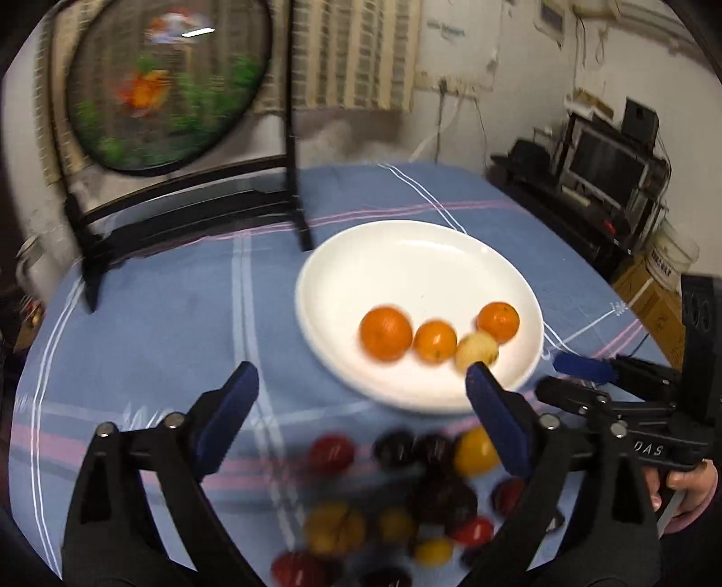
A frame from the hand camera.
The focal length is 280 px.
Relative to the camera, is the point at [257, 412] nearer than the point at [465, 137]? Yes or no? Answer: yes
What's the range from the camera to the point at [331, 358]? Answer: 20.0 centimeters
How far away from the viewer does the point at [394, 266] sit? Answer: 32.1 centimeters
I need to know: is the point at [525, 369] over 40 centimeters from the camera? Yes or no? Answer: no
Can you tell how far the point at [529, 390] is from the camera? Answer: 21.0 centimeters
